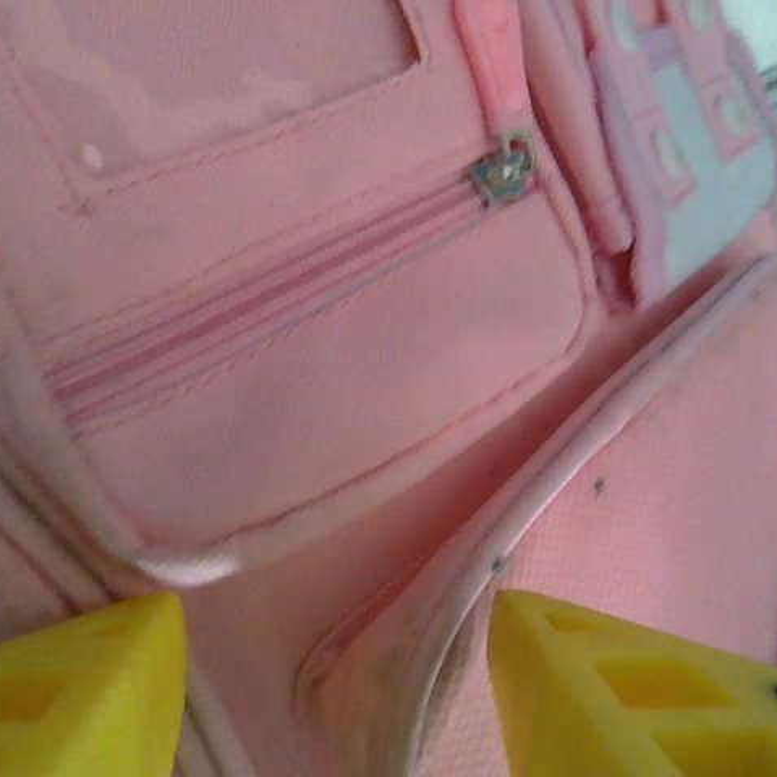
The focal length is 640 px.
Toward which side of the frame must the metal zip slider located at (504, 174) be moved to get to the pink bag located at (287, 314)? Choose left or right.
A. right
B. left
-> B. left
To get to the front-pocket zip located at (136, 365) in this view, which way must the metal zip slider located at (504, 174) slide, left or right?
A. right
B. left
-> B. left
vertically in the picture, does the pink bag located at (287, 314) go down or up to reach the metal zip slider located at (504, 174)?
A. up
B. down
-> A. up
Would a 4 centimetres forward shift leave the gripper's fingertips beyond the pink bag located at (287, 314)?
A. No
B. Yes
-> B. Yes
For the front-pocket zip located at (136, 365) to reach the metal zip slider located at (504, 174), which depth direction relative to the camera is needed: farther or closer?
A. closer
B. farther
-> B. farther
